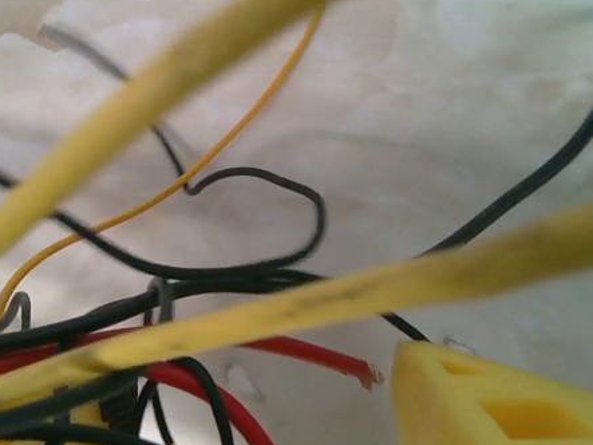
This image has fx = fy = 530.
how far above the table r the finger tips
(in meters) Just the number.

0.034

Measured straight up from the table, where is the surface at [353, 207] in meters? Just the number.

0.000

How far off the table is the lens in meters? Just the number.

0.131

